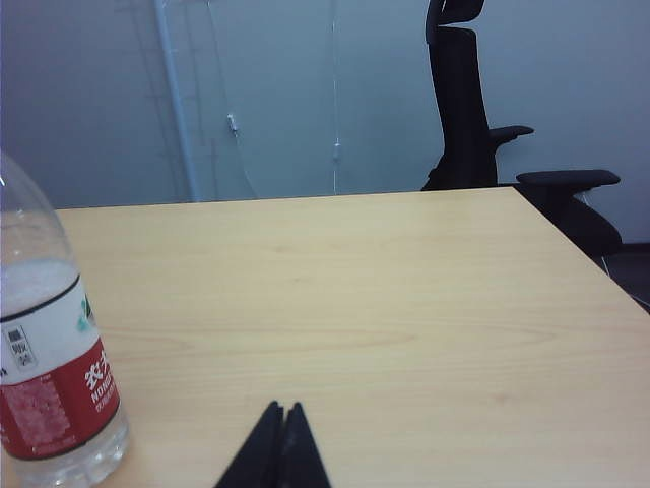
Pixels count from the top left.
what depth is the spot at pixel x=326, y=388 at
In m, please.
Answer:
roughly 0.342 m
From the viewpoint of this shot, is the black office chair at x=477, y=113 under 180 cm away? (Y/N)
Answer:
Y
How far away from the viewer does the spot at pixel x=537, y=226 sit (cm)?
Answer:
roughly 58.1 cm
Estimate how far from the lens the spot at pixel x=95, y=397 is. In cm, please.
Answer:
roughly 26.3 cm
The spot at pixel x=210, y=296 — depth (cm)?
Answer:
roughly 47.4 cm
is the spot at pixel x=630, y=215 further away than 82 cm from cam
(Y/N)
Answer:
Y
